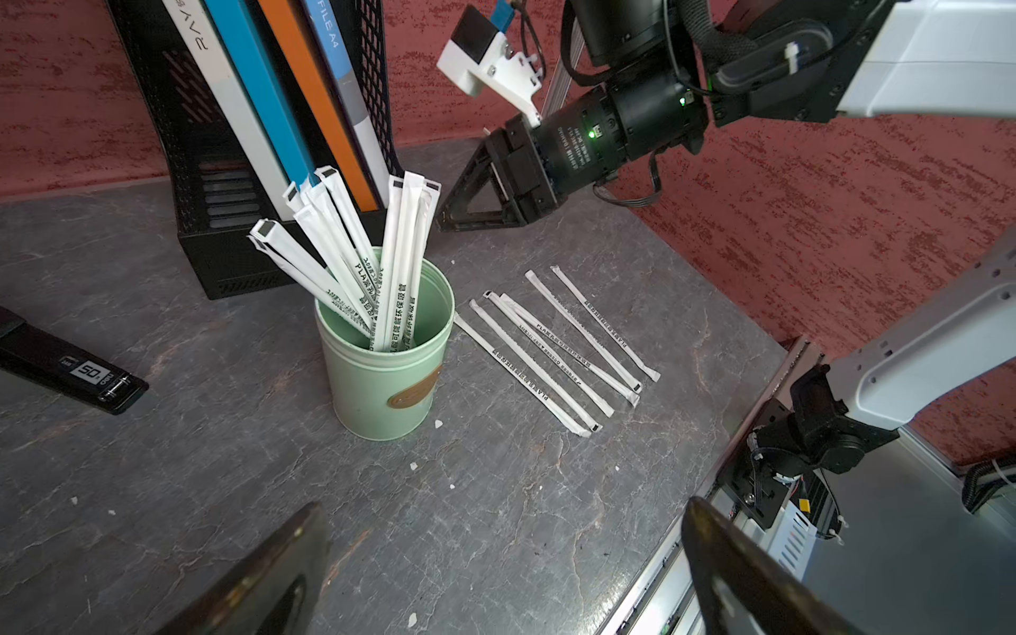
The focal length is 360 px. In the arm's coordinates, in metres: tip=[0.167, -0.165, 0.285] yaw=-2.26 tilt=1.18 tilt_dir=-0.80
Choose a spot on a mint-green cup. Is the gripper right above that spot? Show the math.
Mint-green cup: at (382, 384)
Spot straight below the gripper: (416, 595)
Gap right in the image ≈ -0.054 m
Gap up in the image ≈ 0.117 m
Image right, in the arm's axes = (cos(yaw), sin(yaw)) = (cos(-2.26), sin(-2.26)) = (-0.636, -0.772)
Image up, in the arm's axes = (-sin(yaw), cos(yaw)) = (0.772, -0.636)
Move = gap right * image right + gap up * image up = -0.054 * (-0.636, -0.772) + 0.117 * (0.772, -0.636) = (0.125, -0.033) m
New position = tip + move = (0.167, -0.165) + (0.125, -0.033) = (0.292, -0.198) m
Distance to move = sqrt(0.125^2 + (-0.033)^2) = 0.129 m
Lined up (within 0.02 m)? 0.129 >= 0.02, so no
